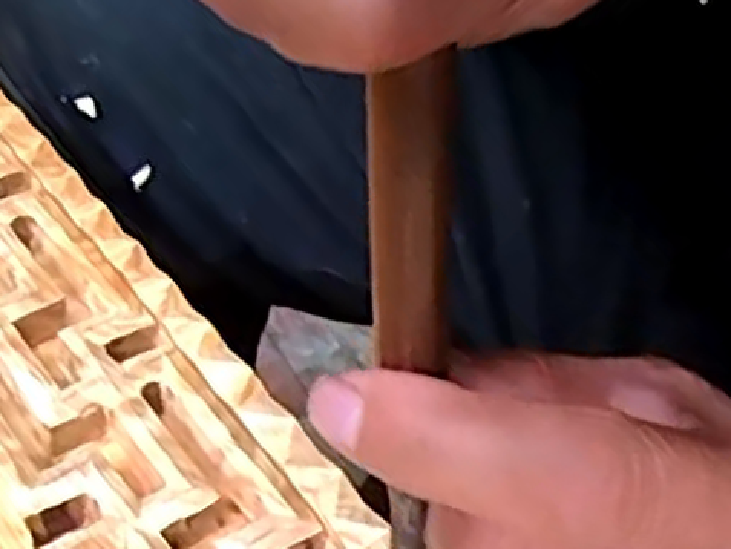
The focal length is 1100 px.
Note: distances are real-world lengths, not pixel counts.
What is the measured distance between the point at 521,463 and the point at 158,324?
6.26 inches

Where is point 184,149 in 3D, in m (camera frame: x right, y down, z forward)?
(-0.067, -0.046, 0.398)

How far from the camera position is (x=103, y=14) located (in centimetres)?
36.4

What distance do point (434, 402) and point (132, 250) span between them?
0.171 metres

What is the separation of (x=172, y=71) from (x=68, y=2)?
0.138 ft

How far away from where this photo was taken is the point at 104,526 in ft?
0.837

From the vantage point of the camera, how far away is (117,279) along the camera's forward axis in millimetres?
316

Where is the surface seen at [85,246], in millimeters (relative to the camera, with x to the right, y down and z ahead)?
(-85, -9, 325)

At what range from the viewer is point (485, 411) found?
0.579 ft

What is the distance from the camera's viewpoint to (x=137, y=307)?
1.015 feet

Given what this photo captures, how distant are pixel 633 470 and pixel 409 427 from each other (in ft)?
0.114

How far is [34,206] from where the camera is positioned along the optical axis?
1.098ft

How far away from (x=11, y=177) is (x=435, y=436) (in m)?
0.220

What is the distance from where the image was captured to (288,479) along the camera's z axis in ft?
0.887

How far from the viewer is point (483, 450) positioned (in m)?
0.174

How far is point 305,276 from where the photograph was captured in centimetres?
45.6

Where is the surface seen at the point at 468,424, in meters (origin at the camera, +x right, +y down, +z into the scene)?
(0.016, 0.024, 0.176)
